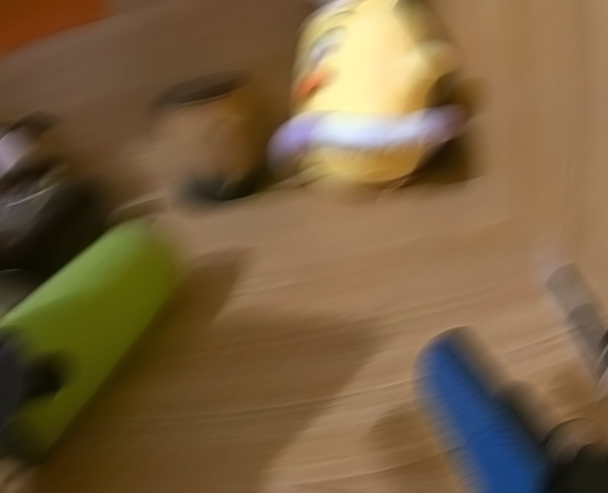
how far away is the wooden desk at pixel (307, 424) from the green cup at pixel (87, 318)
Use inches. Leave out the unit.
4.8
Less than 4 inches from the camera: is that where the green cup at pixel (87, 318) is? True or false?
False
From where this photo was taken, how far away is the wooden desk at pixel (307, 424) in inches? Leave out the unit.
8.3
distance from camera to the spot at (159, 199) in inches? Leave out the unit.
19.8
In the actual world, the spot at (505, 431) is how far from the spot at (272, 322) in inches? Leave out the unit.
8.5
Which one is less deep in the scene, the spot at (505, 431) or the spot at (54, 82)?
spot at (505, 431)
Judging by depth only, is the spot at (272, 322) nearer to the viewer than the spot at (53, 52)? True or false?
True
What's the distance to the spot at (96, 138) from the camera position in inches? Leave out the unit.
19.5
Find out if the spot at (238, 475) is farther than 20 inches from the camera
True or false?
False
